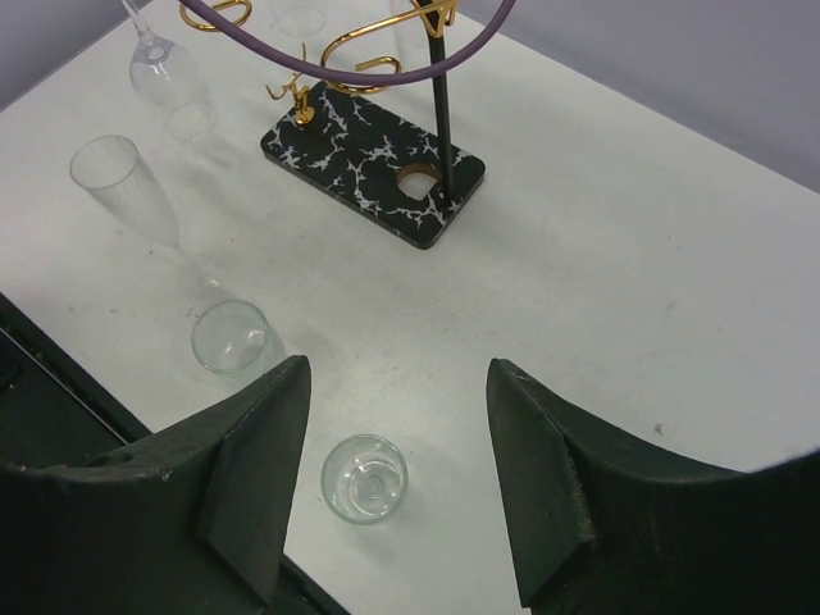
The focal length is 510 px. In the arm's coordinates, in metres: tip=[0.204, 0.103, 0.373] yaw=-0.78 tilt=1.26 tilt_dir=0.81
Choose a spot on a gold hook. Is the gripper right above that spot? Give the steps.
Gold hook: pixel (393, 19)
Spot straight below the gripper: (414, 472)
Error right in the picture ≈ -0.011 m
Error up in the picture ≈ 0.271 m
Picture right, in the arm's axes = (cos(yaw), sin(yaw)) = (cos(-0.78), sin(-0.78)) = (0.711, -0.703)
Picture up, in the arm's axes = (-sin(yaw), cos(yaw)) = (0.703, 0.711)
Move = error right · picture right + error up · picture up = -0.011 · (0.711, -0.703) + 0.271 · (0.703, 0.711) = (0.183, 0.200) m
New position = tip + move = (0.204, 0.103) + (0.183, 0.200) = (0.387, 0.303) m
Distance to move = √(0.183² + 0.200²) = 0.271 m
Lined up (within 0.02 m)? 0.271 ≥ 0.02, so no
